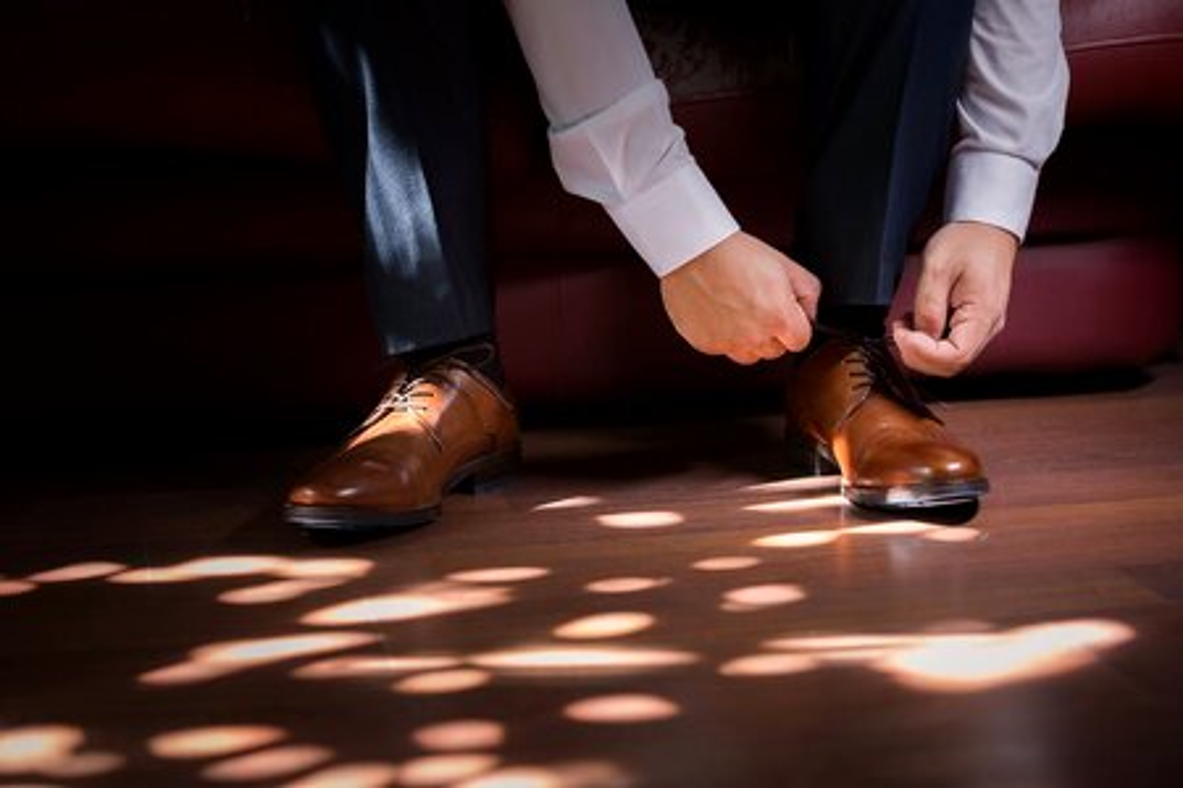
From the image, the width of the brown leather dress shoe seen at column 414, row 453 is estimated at 0.09 meters.
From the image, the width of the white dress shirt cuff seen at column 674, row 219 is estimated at 0.08 meters.
